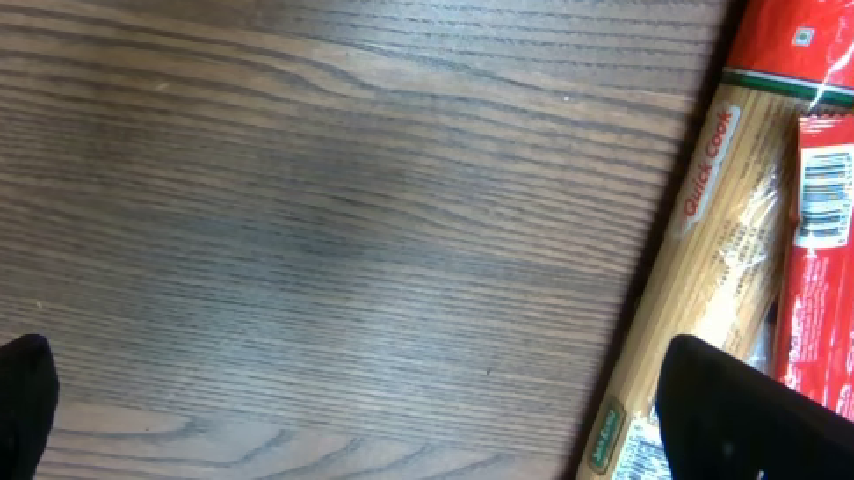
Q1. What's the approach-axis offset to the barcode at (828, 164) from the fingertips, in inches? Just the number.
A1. 3.4

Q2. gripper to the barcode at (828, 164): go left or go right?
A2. right

